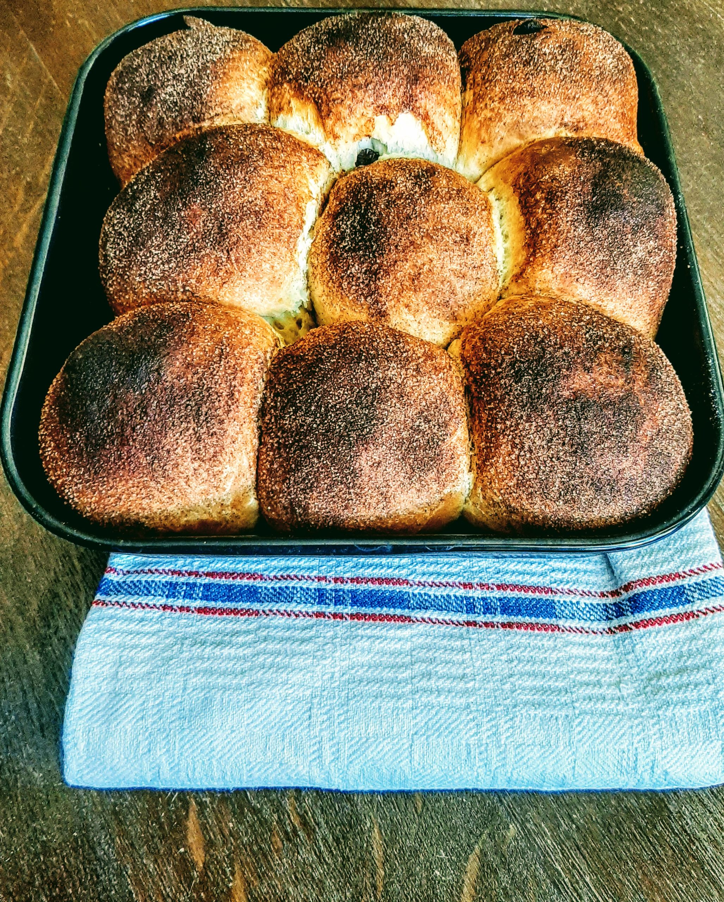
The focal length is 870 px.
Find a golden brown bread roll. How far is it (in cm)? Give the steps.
Pixel: (160, 420)
Opposite edges: (90, 518), (242, 310)
Apparent size = sqrt((242 - 90)**2 + (518 - 310)**2) = 258 px
True size ~ 8.5 cm
Depth = focal length * true size / apparent size = 870 * 8.5 / 258 = 28.7 cm
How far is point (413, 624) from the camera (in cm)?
31.4
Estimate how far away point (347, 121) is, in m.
0.333
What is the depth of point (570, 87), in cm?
33.6
